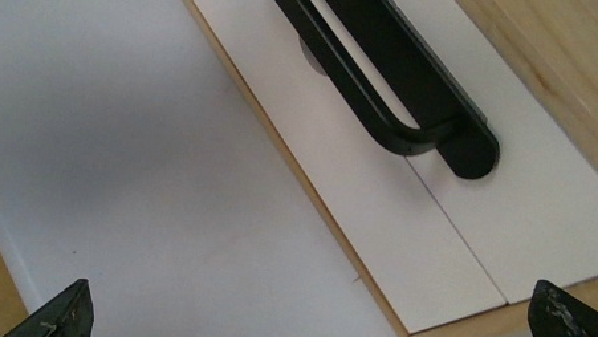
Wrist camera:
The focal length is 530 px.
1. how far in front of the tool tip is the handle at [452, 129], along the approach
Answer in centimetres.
11.5 cm
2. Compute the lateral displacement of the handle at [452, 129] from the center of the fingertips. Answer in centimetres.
6.9 cm right
